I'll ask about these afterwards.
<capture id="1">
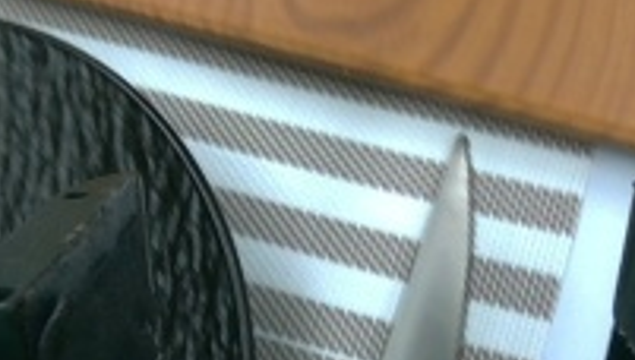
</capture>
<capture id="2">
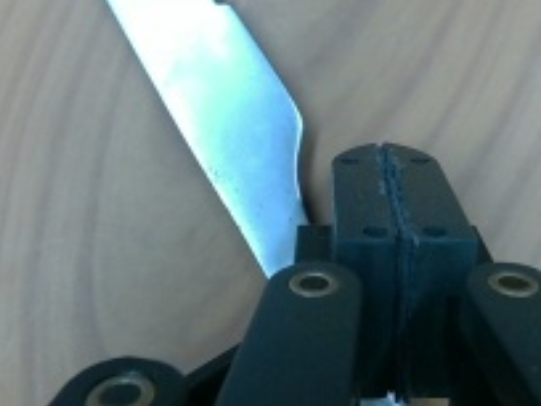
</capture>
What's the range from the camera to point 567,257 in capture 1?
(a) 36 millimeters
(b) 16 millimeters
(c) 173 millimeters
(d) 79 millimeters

c

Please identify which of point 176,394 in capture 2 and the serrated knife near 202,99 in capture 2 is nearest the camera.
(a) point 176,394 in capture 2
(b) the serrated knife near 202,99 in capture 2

a

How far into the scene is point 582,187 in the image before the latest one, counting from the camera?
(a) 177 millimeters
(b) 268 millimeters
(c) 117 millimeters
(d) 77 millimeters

a

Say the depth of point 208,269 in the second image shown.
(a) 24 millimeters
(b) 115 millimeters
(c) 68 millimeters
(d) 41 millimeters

b

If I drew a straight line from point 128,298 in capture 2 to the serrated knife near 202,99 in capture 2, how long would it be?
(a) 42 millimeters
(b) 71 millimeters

a

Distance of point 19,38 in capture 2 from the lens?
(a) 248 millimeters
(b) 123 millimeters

b

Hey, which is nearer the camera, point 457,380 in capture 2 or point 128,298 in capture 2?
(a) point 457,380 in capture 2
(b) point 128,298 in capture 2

a

